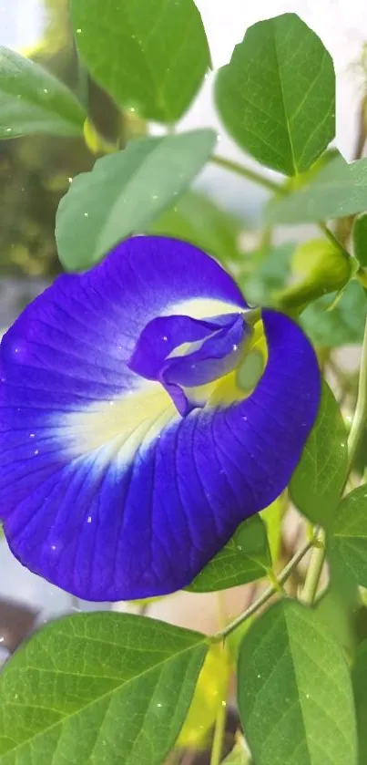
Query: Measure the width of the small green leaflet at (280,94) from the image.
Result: 1.7 cm
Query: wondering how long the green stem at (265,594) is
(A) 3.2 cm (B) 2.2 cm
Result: (B) 2.2 cm
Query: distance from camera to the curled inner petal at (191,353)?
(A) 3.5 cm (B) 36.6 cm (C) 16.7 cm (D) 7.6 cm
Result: (C) 16.7 cm
